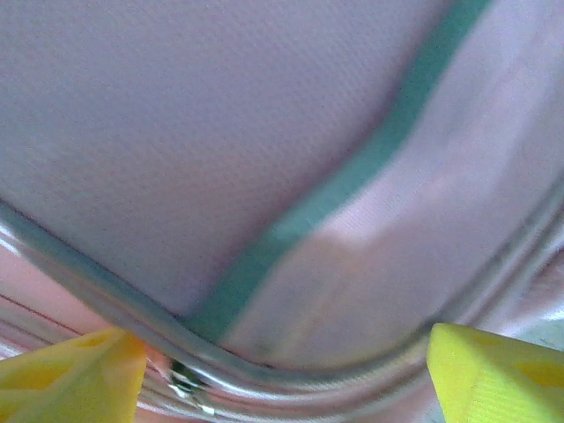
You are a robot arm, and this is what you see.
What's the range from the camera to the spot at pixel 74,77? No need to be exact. 7 cm
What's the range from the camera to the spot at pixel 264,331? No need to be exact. 10 cm
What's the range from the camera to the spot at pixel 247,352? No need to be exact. 10 cm
